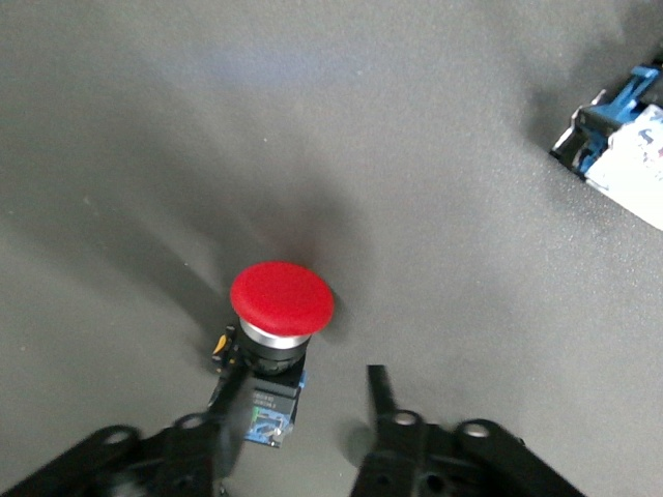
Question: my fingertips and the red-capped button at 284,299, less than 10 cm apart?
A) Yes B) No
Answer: A

